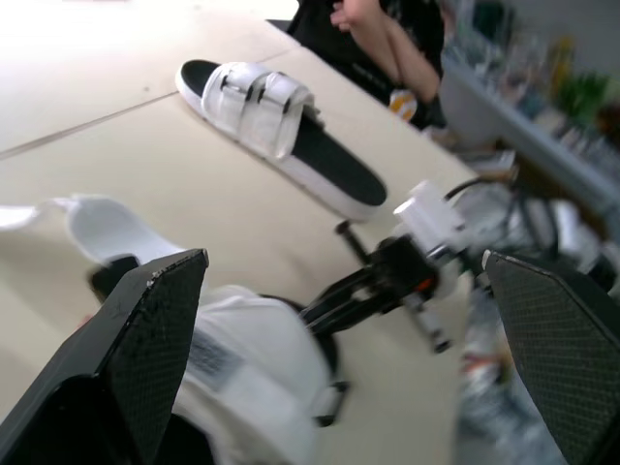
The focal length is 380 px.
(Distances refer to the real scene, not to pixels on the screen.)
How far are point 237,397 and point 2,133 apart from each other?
0.761ft

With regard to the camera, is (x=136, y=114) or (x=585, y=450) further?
(x=136, y=114)

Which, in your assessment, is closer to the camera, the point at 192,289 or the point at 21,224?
the point at 192,289

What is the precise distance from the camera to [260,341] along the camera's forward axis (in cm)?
18.0

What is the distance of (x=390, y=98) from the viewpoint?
3.497 feet

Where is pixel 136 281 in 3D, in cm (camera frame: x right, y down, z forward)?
(-3.4, 0.9, 7.4)

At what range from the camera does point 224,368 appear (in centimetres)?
16.0

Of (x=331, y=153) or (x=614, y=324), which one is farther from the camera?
(x=331, y=153)

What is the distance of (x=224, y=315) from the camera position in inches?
7.07

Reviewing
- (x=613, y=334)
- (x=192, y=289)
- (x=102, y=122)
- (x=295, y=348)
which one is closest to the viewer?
(x=613, y=334)

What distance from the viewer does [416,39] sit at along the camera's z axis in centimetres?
102.1

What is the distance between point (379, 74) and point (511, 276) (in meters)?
1.00

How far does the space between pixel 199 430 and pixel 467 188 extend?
25.4 centimetres

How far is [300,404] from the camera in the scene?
17.5cm

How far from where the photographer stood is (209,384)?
15.2 cm

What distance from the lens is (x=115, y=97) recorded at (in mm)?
315

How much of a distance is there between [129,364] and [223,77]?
1.056ft

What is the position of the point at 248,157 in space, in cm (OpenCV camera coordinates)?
(-5.8, -7.0, 35.3)

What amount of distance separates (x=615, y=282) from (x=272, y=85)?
337mm

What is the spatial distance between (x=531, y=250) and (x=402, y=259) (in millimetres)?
116

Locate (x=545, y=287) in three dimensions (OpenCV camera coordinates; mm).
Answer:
(48, 11, 76)

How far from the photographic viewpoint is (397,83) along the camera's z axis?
41.64 inches

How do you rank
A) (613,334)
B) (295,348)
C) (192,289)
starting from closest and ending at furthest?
(613,334) → (192,289) → (295,348)
